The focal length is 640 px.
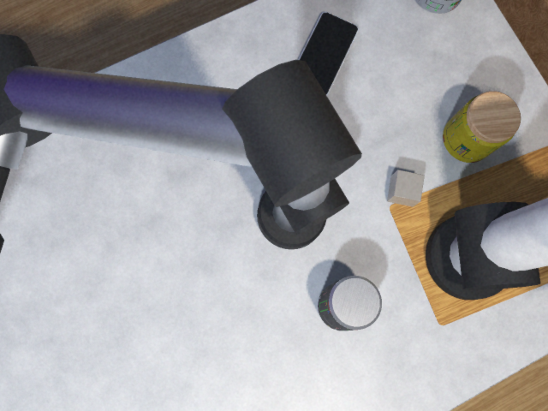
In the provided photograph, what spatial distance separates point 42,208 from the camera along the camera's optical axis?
97.8 centimetres

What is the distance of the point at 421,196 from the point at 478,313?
0.661 feet

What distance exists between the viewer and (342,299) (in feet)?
2.877

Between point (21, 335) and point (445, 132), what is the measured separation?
727 millimetres

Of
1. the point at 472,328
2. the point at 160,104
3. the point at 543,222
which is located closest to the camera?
the point at 160,104

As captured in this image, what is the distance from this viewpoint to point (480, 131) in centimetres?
94.2

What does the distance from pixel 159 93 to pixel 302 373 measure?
1.847 ft

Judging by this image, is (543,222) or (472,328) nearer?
(543,222)

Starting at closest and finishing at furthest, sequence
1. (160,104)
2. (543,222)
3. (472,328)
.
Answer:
(160,104)
(543,222)
(472,328)

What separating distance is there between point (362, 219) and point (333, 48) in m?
0.291

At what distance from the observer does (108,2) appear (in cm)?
176.1

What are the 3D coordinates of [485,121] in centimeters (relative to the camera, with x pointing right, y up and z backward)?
(31.0, 12.4, -94.6)

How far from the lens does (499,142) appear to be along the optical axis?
954 millimetres

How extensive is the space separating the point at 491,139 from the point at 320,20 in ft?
1.136

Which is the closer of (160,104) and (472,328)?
(160,104)

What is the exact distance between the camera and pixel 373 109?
1057 millimetres

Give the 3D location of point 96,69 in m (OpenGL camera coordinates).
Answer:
(-0.481, 0.368, -1.718)

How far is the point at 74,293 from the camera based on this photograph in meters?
0.956

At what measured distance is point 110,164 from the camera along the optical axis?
3.286 feet

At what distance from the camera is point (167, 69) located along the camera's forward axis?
3.420ft

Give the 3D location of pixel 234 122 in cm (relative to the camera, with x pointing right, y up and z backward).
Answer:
(-3.1, 6.5, -50.0)

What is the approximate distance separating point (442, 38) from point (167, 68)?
0.467 m
